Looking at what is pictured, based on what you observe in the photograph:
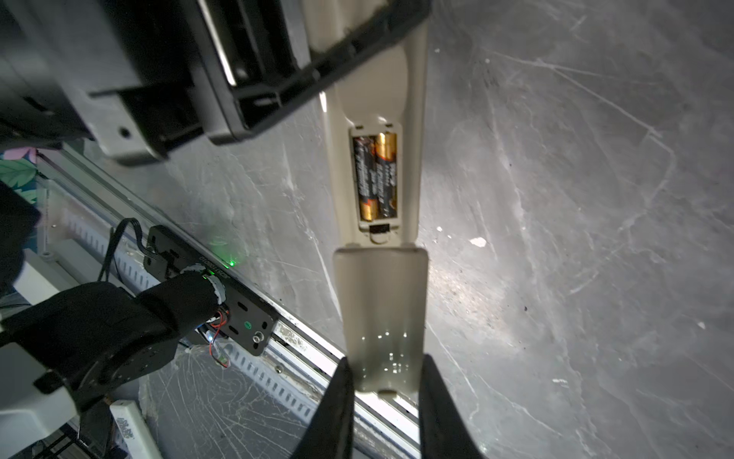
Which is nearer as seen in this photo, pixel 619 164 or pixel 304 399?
pixel 619 164

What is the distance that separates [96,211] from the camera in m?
0.362

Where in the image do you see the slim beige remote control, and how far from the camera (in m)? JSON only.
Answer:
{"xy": [413, 159], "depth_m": 0.128}

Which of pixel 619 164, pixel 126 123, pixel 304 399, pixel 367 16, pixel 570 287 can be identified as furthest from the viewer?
pixel 304 399

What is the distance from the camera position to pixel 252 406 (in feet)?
1.199

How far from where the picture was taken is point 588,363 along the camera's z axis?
0.763 ft

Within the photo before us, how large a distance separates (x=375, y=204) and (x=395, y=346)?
0.072 metres

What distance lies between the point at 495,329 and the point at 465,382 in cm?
6.9

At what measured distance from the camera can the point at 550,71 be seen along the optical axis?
18.9cm

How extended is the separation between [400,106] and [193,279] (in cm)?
31.5

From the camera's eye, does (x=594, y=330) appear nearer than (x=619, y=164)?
No

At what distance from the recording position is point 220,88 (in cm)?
7.9

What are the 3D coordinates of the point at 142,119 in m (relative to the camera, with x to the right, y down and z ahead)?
(-0.065, -0.025, 0.068)

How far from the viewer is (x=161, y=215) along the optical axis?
33.2 cm

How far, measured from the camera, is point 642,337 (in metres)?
0.216

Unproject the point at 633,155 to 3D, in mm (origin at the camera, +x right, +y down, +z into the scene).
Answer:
(182, -45, 188)

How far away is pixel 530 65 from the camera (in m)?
0.192

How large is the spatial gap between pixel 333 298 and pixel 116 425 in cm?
48.9
